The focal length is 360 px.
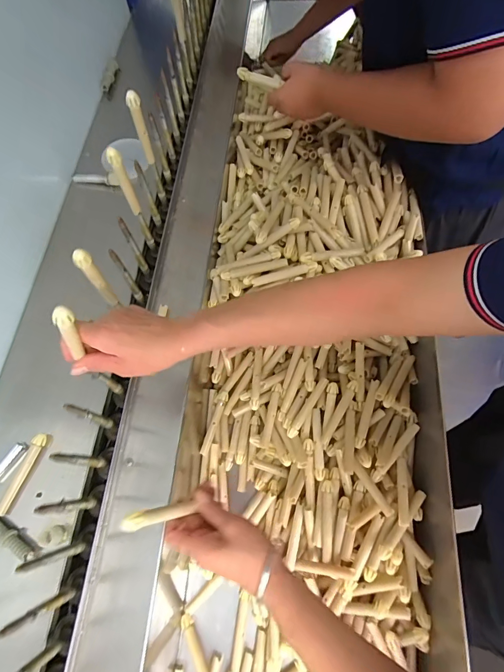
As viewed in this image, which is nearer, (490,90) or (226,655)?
(490,90)

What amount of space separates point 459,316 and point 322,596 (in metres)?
0.464

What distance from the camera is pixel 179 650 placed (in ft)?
1.819

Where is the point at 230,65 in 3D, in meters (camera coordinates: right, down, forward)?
(-0.061, -0.754, 1.012)

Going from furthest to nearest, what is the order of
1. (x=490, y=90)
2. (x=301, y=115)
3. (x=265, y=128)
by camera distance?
(x=265, y=128)
(x=301, y=115)
(x=490, y=90)

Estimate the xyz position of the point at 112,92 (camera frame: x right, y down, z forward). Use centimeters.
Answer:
(-31.0, -54.2, 80.8)

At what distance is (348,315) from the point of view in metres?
0.357

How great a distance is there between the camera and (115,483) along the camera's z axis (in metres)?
0.493

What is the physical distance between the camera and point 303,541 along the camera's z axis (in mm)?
568

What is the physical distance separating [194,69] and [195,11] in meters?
0.094

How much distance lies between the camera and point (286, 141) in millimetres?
764

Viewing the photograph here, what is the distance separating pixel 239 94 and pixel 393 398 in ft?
2.584

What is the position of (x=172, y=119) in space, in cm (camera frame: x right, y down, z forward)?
(-14.7, -39.8, 66.7)

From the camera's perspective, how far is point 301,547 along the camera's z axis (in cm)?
56.6

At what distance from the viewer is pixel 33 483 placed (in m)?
0.503

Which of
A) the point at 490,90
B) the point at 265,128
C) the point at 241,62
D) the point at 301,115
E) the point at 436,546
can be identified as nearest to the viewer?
the point at 490,90

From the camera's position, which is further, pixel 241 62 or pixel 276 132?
pixel 241 62

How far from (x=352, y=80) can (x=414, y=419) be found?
51.3cm

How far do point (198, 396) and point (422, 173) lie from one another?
1.745 feet

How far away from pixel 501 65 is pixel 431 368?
40.7 centimetres

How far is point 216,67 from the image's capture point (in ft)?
3.298

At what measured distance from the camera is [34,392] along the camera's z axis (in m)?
0.613

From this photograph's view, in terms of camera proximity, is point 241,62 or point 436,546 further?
point 241,62
